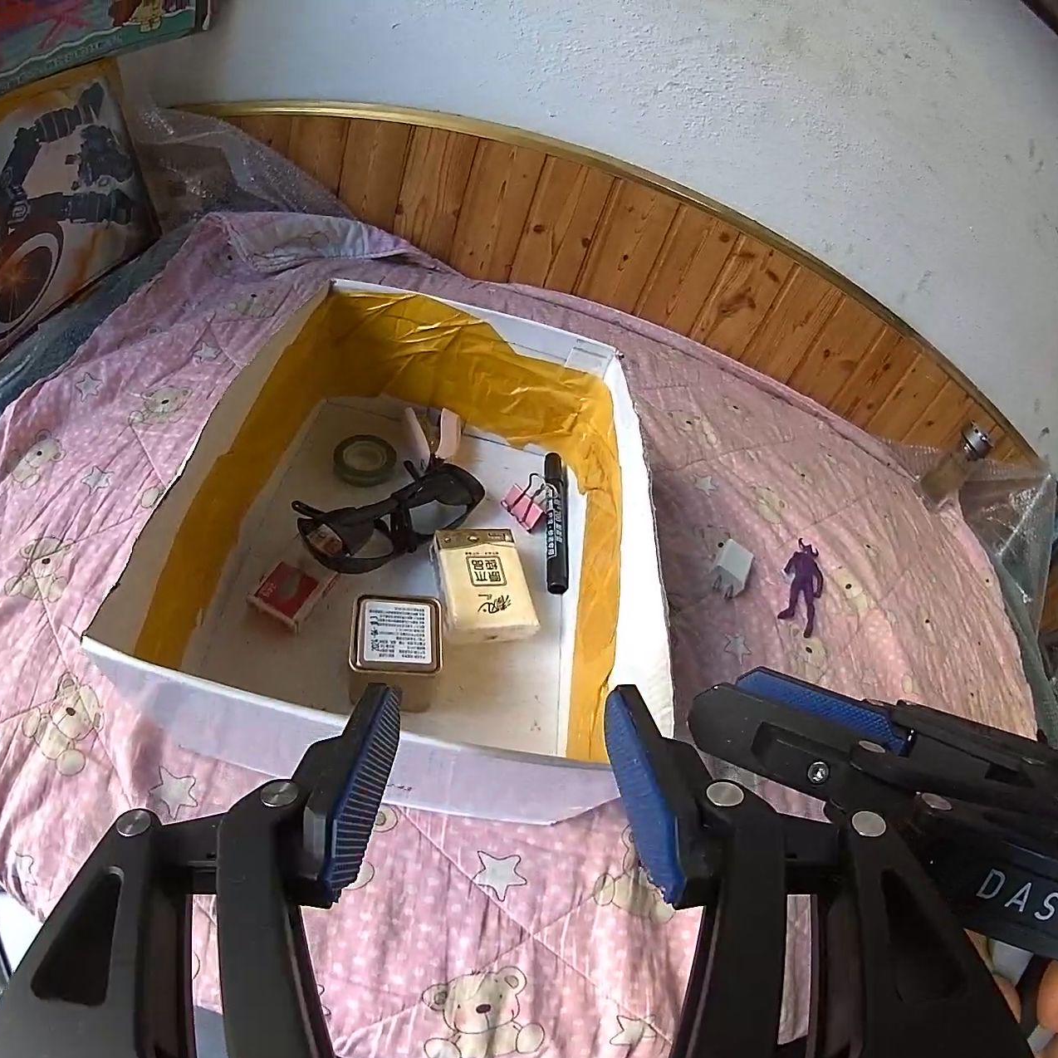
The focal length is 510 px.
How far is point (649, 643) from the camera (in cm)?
21.5
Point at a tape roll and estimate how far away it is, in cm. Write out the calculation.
Location: (364, 458)
Edge pixels: (333, 460), (396, 460)
Apparent span = 396 - 333 = 63 px
Physical span: about 4.9 cm
Depth = focal length * physical span / apparent span = 510 * 4.9 / 63 = 39.7 cm
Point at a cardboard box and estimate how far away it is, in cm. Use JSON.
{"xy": [198, 646], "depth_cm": 25.1}
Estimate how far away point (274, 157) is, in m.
0.477
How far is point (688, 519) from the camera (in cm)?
44.3
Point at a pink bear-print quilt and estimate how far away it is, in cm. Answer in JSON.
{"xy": [489, 946], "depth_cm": 21.0}
